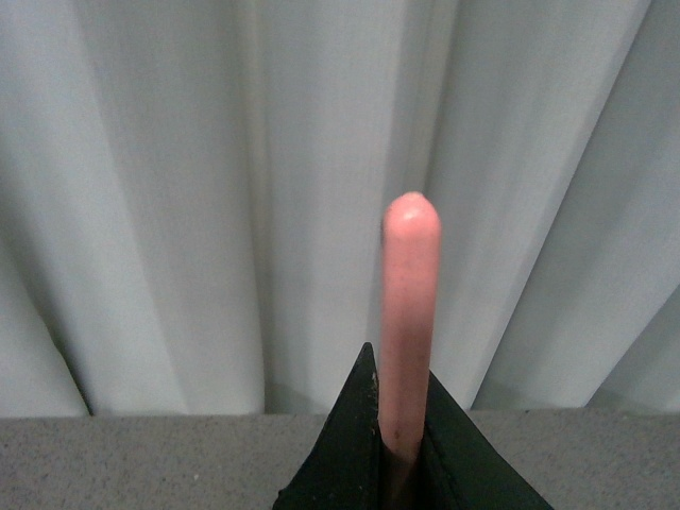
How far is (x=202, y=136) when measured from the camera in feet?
0.797

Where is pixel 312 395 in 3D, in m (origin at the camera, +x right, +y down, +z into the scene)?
(-0.029, 0.140, 0.436)

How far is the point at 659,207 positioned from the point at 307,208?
0.260 metres

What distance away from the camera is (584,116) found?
248 mm

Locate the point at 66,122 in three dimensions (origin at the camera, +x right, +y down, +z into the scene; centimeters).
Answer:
(-15.2, -7.6, 23.3)

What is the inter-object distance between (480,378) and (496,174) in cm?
21.2

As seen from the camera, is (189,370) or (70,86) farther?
(189,370)

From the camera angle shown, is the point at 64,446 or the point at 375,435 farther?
the point at 64,446

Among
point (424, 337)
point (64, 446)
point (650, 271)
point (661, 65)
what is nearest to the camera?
point (424, 337)

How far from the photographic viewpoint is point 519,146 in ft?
0.911

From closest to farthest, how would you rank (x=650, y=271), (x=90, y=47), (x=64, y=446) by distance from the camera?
(x=90, y=47) → (x=650, y=271) → (x=64, y=446)

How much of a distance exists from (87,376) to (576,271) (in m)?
0.465

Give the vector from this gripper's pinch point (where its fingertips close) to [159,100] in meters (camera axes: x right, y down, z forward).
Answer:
(-0.103, -0.107, 0.121)

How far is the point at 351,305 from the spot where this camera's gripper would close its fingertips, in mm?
238

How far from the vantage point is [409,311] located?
6.5 centimetres

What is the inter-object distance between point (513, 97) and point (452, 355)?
0.240 metres

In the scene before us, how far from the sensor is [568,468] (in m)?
0.395

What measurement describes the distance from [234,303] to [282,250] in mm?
57

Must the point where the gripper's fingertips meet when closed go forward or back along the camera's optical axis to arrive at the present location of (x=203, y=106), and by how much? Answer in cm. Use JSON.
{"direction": "forward", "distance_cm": 13.5}

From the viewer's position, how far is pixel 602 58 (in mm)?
228

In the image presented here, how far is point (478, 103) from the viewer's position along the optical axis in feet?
0.933

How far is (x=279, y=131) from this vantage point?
0.279 m

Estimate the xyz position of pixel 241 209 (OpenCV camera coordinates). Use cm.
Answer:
(-6.8, -3.5, 29.2)

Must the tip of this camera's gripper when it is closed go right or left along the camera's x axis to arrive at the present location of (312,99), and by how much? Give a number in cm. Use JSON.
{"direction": "left", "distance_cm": 2.4}

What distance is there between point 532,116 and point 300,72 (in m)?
0.147

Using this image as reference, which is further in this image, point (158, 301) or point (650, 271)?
point (650, 271)

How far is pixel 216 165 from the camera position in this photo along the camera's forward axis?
258mm
